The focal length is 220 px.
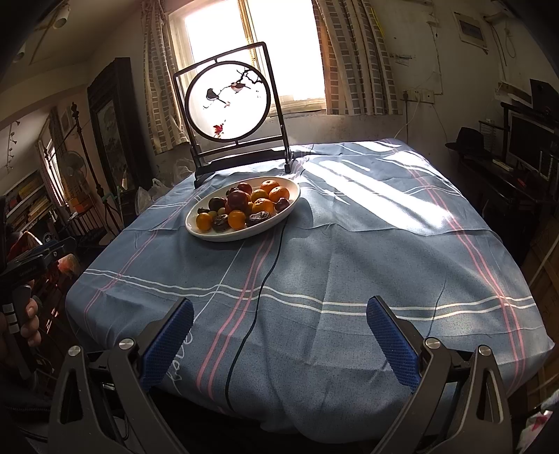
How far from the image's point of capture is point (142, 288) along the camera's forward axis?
32.5 centimetres

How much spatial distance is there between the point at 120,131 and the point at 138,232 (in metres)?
1.489

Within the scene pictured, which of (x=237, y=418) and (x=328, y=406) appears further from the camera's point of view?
(x=237, y=418)

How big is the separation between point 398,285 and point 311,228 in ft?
0.589

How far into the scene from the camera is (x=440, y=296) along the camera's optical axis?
0.199 metres

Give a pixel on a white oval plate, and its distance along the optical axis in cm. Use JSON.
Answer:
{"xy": [210, 236], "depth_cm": 35.8}

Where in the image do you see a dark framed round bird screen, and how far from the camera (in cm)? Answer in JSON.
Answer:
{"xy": [229, 101], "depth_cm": 61.0}

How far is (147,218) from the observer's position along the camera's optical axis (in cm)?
58.2

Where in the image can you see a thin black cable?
[262,284]

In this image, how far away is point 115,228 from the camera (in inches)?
77.20

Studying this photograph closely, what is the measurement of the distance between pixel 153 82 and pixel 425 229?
5.650 feet

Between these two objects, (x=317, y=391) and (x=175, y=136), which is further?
(x=175, y=136)

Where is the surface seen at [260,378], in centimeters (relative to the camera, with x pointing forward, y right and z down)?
(16.8, -1.9, 13.0)

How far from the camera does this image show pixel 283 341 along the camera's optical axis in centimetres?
19.8

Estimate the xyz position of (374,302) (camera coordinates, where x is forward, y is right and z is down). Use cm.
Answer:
(10.2, 4.9, 3.4)

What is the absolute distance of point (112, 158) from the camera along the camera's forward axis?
142.7 centimetres

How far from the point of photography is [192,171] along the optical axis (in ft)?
4.501

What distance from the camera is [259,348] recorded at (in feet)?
0.642

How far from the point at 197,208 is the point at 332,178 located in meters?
0.356
